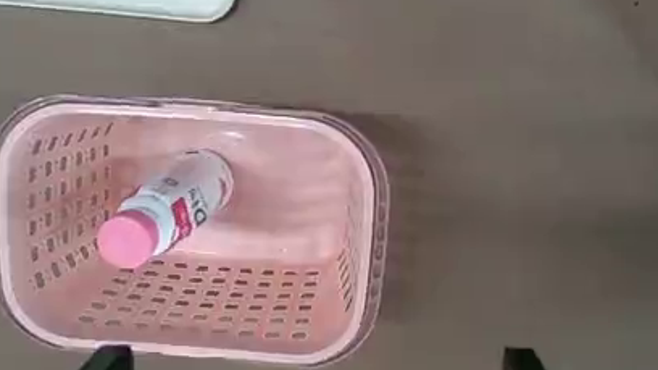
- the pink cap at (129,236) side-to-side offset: left 15 cm
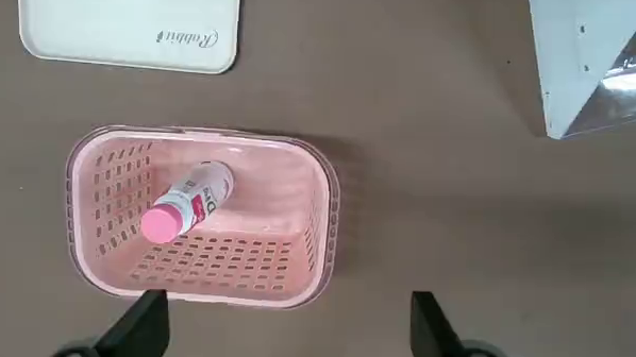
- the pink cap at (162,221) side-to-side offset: left 15 cm
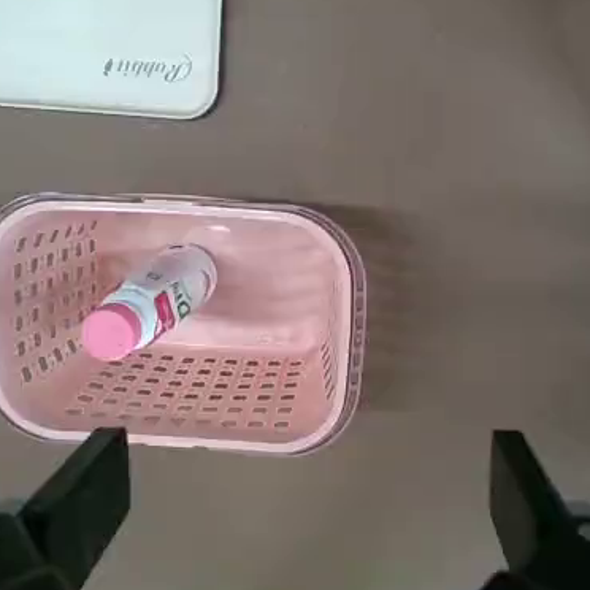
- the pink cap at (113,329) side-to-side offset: left 16 cm
